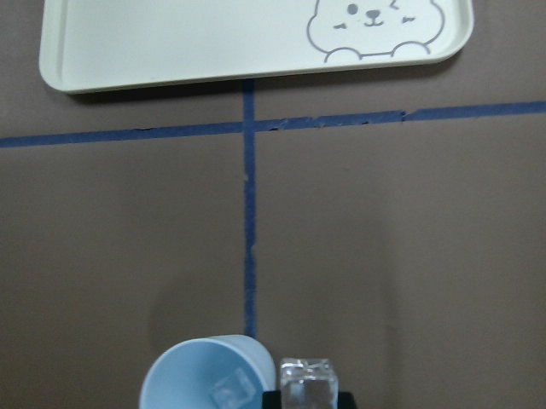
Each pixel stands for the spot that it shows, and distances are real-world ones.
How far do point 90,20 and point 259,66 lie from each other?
178 mm

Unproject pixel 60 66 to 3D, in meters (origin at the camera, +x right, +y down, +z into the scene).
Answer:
(-0.202, -0.130, 0.373)

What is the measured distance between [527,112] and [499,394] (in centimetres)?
21.0

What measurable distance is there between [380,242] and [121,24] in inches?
12.17

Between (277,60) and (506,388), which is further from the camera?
(277,60)

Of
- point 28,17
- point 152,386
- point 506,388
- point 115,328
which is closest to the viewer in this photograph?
point 152,386

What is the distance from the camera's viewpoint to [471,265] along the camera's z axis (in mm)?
293

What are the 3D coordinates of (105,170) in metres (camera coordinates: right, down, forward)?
(-0.149, -0.029, 0.349)

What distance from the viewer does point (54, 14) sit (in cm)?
38.4

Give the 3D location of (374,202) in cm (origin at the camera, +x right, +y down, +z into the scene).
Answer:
(7.9, -0.1, 31.0)

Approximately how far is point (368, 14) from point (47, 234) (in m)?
0.339

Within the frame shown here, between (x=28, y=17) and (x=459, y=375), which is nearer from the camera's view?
(x=459, y=375)

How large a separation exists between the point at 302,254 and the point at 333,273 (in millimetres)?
29

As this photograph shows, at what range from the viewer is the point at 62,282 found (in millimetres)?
338

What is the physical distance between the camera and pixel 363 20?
33.6cm

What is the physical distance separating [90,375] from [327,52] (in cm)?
33.3

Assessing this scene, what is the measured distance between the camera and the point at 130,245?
334mm

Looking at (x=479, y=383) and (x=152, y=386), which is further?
(x=479, y=383)

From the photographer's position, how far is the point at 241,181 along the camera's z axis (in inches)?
12.95

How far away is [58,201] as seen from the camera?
0.351 metres

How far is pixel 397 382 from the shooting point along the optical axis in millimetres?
286

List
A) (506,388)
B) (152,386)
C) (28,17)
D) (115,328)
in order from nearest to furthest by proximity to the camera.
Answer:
(152,386)
(506,388)
(115,328)
(28,17)

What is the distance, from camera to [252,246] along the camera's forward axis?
319 millimetres
